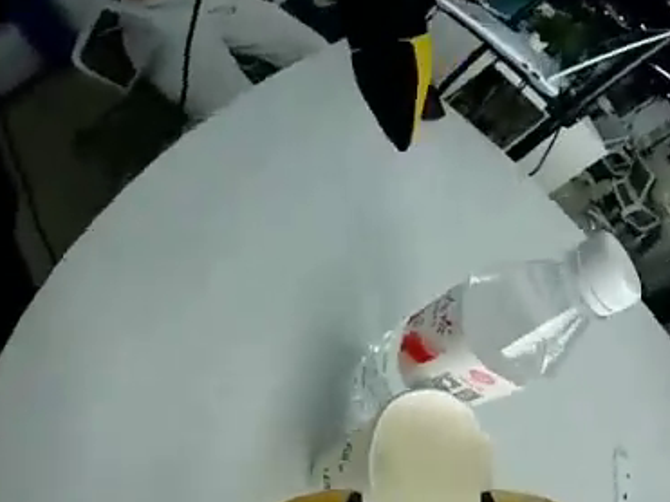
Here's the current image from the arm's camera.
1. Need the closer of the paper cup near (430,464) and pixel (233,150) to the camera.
the paper cup near (430,464)
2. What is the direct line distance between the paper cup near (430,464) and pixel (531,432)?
23.4cm
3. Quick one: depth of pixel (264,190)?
33.1cm
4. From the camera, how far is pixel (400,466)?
15.0cm
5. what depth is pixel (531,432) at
31.6cm
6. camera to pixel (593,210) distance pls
341.2cm
